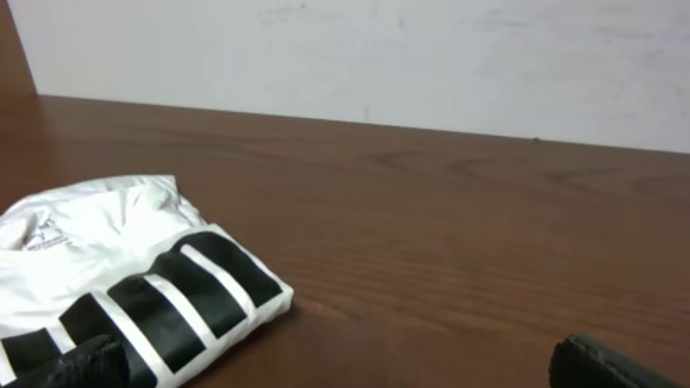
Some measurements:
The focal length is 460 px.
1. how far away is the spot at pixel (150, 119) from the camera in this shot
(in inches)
About 24.1 in.
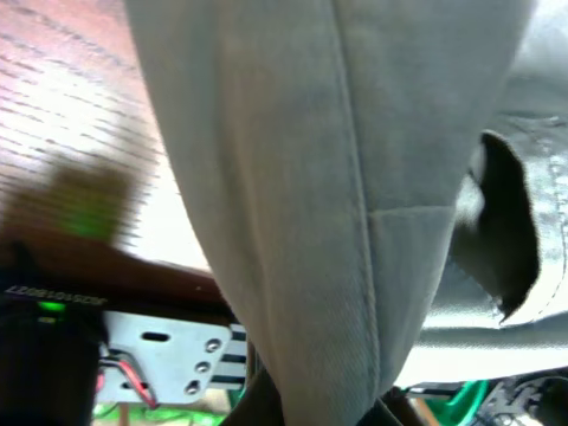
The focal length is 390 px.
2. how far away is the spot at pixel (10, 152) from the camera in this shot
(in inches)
About 7.5 in.
